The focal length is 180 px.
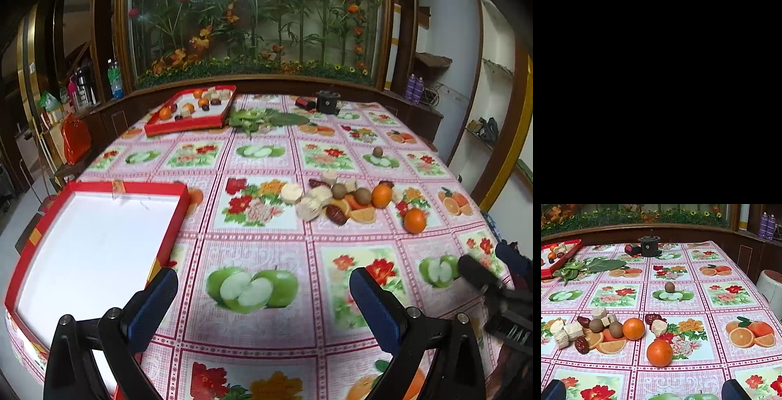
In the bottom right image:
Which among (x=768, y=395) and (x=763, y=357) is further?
(x=763, y=357)

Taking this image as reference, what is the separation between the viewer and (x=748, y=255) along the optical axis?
1.25 meters

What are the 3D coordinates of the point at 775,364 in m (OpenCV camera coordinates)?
(0.156, 0.077, 0.203)

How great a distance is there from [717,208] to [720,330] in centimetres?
124.8

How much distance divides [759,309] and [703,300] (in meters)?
0.11

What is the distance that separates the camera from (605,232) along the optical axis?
3.816 feet

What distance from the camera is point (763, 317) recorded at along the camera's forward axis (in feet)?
0.94

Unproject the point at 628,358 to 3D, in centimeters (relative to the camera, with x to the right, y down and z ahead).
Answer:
(-4.1, 7.2, 22.7)

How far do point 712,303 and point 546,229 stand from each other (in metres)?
1.36

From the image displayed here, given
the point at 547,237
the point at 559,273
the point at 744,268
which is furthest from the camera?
the point at 744,268

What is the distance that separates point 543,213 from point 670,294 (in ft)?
4.40

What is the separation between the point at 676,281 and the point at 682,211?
3.405 ft

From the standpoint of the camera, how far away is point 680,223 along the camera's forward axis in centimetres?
123.5

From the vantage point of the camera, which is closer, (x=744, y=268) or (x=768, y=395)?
(x=768, y=395)

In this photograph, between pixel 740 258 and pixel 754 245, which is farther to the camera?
pixel 740 258

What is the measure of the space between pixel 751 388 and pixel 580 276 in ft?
1.44

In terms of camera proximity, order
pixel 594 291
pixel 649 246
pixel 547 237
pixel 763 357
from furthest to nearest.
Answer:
pixel 547 237, pixel 649 246, pixel 594 291, pixel 763 357

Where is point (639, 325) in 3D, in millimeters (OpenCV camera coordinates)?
(-30, 32, 246)

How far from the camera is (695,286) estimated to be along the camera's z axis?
0.39 meters

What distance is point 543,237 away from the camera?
112.1 cm

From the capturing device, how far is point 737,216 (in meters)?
1.19

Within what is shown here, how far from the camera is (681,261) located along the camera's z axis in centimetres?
51.7

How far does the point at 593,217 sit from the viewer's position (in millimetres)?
1179
